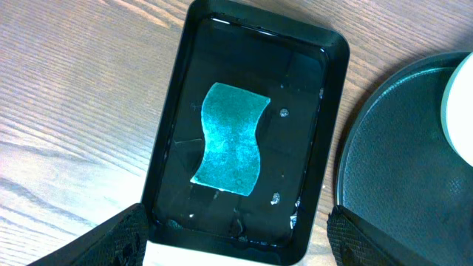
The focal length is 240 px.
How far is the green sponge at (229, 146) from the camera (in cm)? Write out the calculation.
True size ≈ 12.4 cm
Opposite edges: (223, 190), (238, 88)
Apparent size = √((238 - 223)² + (190 - 88)²) = 103 px
Distance from the camera = focal length × true size / apparent size = 240 × 12.4 / 103 = 28.9 cm
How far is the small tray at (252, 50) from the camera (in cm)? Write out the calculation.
True size ≈ 19.3 cm
Opposite edges: (162, 115), (328, 152)
Apparent size = √((328 - 162)² + (152 - 115)²) = 170 px
Distance from the camera = focal length × true size / apparent size = 240 × 19.3 / 170 = 27.2 cm
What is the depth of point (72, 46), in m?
0.276
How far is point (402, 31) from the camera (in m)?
0.320
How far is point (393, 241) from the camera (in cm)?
6.5
